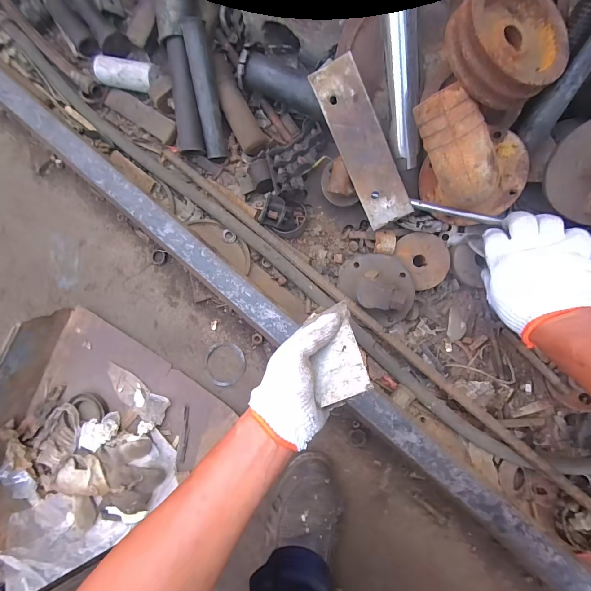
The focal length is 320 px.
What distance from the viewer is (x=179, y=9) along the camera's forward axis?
0.46m

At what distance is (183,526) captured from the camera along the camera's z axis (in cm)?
26.4

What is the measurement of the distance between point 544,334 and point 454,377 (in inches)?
6.67

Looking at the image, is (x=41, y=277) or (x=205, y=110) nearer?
(x=205, y=110)

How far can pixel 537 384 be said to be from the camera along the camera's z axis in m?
0.46

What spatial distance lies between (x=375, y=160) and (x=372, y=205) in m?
0.06

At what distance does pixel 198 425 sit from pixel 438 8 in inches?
25.99

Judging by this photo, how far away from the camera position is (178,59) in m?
0.47

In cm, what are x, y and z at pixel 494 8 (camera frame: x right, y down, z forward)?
(19.9, -28.7, 31.7)

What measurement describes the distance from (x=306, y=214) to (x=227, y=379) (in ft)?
0.97

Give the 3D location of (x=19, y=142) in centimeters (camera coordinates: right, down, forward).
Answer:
(-49.5, -27.6, 57.1)

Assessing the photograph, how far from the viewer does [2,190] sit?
22.11 inches

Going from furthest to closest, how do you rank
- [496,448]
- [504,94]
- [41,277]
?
[41,277] → [496,448] → [504,94]

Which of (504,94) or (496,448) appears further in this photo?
(496,448)

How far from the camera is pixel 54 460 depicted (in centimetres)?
50.7

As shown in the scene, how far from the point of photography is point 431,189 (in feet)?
1.46

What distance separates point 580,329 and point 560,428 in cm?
25.1

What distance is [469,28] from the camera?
0.962 feet

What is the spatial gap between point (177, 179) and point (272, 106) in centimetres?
19.6

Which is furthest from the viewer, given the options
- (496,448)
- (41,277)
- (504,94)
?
(41,277)

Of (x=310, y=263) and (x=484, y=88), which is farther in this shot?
(x=310, y=263)

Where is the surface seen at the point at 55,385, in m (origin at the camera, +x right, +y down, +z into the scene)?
(-0.403, 0.150, 0.532)

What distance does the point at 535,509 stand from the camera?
43.3 cm
